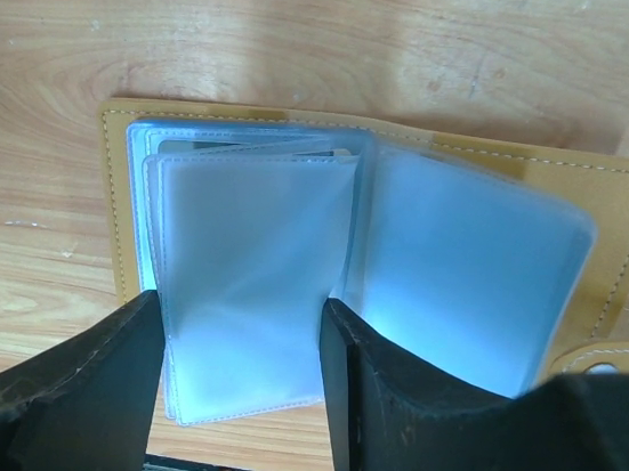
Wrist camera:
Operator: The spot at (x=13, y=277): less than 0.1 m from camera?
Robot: nope
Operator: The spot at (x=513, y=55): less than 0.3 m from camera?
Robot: yep
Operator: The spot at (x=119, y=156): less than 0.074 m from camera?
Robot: nope
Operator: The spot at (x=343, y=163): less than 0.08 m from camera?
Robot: nope
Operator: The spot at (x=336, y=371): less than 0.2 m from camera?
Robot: yep
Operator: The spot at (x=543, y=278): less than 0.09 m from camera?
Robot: nope
